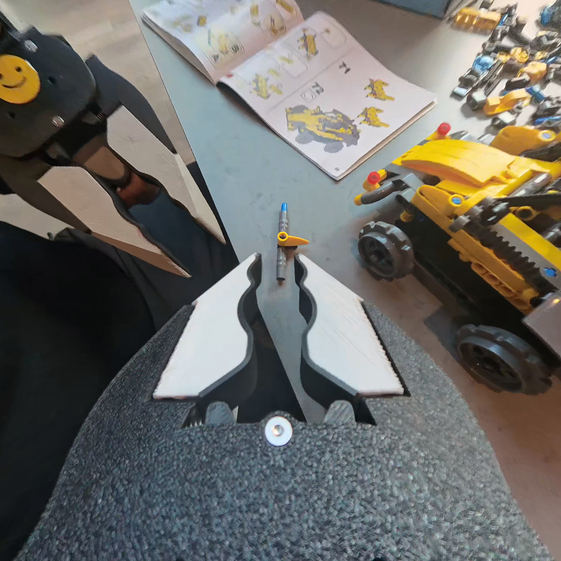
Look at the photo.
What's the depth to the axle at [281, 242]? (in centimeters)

About 16.8 centimeters

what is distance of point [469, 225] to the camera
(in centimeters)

About 11.6 centimeters

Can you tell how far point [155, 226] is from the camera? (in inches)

About 12.9 inches

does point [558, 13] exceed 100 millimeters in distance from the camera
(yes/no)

Yes

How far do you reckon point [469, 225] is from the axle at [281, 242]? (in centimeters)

About 10.6 centimeters

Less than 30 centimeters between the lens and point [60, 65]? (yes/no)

Yes

